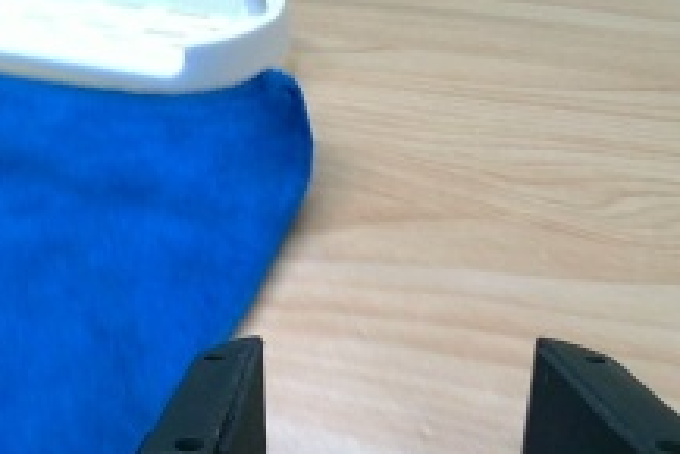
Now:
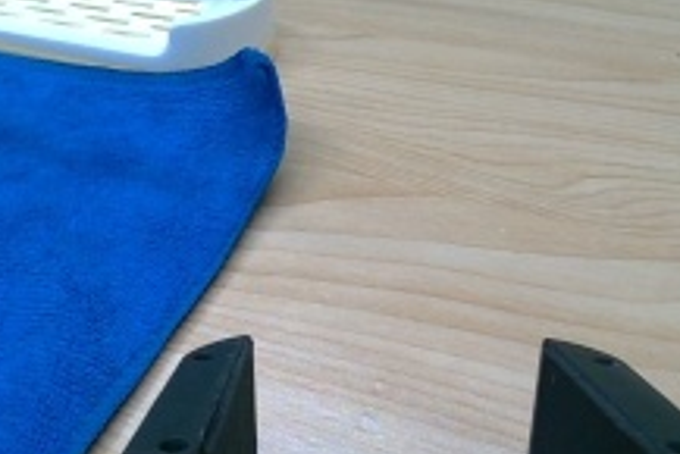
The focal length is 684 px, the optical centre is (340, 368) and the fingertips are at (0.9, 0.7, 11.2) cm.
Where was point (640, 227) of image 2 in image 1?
out of view
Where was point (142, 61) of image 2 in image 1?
[157, 81]
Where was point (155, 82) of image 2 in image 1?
[171, 104]
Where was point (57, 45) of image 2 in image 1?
[68, 67]
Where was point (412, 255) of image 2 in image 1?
[450, 284]
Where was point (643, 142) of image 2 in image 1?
out of view
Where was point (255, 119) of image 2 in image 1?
[279, 141]
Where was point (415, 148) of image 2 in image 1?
[445, 168]
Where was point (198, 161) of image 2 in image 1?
[221, 186]
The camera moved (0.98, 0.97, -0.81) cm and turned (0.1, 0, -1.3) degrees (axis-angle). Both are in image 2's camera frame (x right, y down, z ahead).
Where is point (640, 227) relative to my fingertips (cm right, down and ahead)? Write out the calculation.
Match in image 1: out of view, so can't triangulate
Depth by eye ≈ 19.2 cm
Right of the camera = (x - centre x) · depth / focal length = (640 - 340) · 19.2 / 684 = 8.4 cm
Down from the camera = (y - centre y) · depth / focal length = (227 - 368) · 19.2 / 684 = -4.0 cm
Offset = (right, down, depth) - fingertips = (8.4, -4.0, 19.2) - (0.9, 0.7, 11.2) = (7.5, -4.7, 8.0) cm
Would closing now pinch that exact spot? no
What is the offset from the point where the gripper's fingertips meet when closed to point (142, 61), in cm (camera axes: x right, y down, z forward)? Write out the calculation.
Match in image 1: (157, 81)
Lens distortion: small
Corrected for the turn = (157, 81) rotated by (-0.1, 0, 1.3) degrees = (164, 78)
Disparity in x = 164 - 142 = 22 px
Pixels from centre = 164 - 340 = -176 px
Depth = (focal length · move right - pixels from centre · move ahead) / disparity = (684 · 0.98 - (-176) · (-0.81)) / 22 = (670.32 - 142.56) / 22 = 527.76 / 22 = 24.0 cm
Right of the camera = (x - centre x) · depth / focal length = (142 - 340) · 24.0 / 684 = -6.9 cm
Down from the camera = (y - centre y) · depth / focal length = (61 - 368) · 24.0 / 684 = -10.8 cm
Offset = (right, down, depth) - fingertips = (-6.9, -10.8, 24.0) - (0.9, 0.7, 11.2) = (-7.8, -11.5, 12.8) cm
Would closing now pinch that exact spot? no
